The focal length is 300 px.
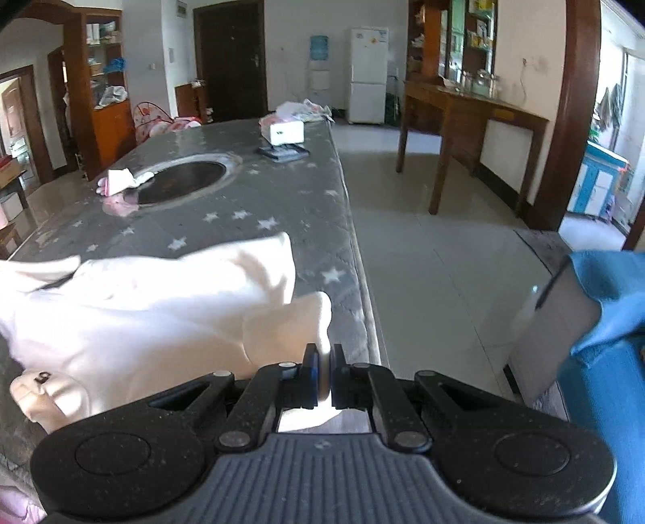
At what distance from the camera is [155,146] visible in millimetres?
811

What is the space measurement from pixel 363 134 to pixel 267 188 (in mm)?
3297

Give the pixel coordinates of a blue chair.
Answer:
(605,331)

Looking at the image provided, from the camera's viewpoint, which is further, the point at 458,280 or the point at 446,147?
the point at 446,147

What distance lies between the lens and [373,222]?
1.714m

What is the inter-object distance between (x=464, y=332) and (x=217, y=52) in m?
4.660

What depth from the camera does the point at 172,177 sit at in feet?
1.871

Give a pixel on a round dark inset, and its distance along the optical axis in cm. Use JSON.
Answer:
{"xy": [182, 184], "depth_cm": 53.3}

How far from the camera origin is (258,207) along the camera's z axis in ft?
1.420

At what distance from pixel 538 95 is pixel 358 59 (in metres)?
2.577

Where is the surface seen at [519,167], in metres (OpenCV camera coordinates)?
(1.446, -0.812, 1.734)

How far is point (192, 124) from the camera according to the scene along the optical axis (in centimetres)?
251.2

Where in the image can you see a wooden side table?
(464,121)

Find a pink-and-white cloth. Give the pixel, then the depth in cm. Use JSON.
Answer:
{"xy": [117, 181], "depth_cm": 51.5}

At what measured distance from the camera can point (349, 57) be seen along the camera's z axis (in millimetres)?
3092

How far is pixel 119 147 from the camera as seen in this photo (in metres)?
2.767

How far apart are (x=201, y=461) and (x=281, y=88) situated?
464.5 centimetres

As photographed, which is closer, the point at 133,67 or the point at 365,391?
the point at 365,391

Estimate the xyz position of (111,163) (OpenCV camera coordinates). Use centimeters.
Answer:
(-248.0, -136.2, 270.2)

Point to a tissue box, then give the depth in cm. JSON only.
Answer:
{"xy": [286, 131], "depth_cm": 66.6}

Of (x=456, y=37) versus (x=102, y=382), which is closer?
(x=102, y=382)

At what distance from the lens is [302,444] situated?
5.5 centimetres

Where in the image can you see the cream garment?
[161,315]
